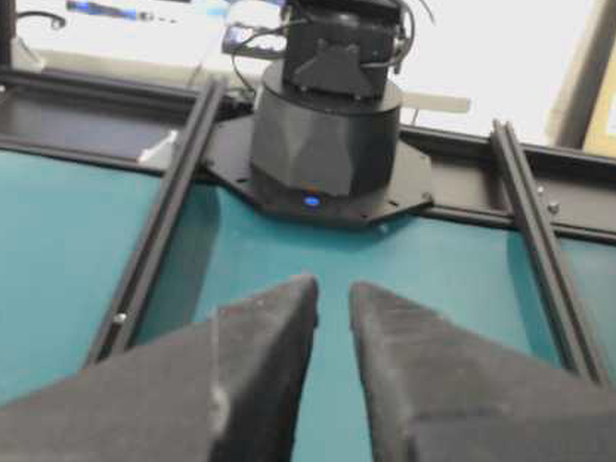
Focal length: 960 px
How far into the scene is point (300, 121), counting from the camera? Round it.
Answer: Approximately 0.78 meters.
How much distance separates the camera from point (482, 233)? Round it.
Answer: The depth is 0.83 meters.
How much distance lies between point (64, 442) and point (536, 211), point to point? Round it.
Answer: ~0.78 meters
